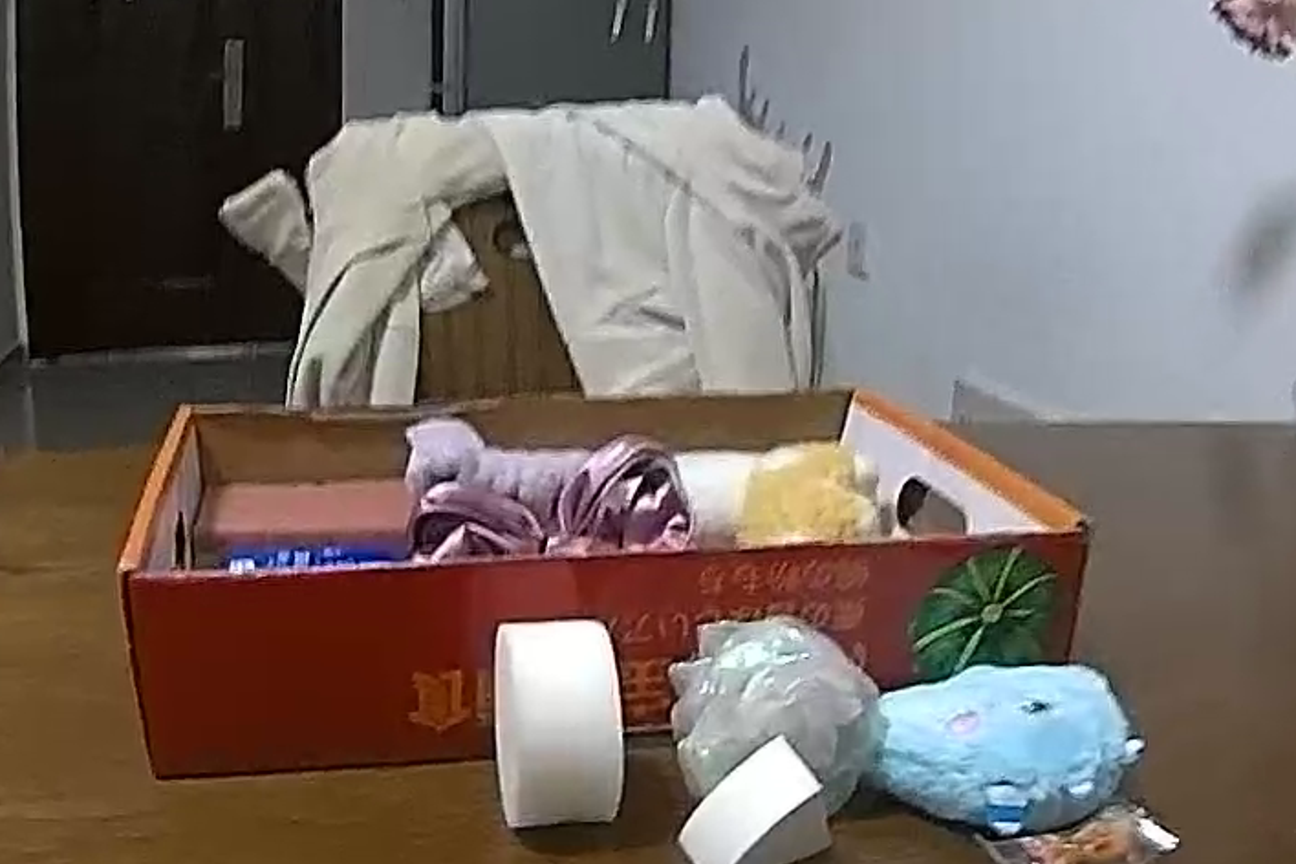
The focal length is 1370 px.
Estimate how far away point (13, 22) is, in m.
4.256
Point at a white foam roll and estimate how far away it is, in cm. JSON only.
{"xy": [561, 723], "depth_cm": 37.6}
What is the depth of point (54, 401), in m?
4.125
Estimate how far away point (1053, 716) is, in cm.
39.7
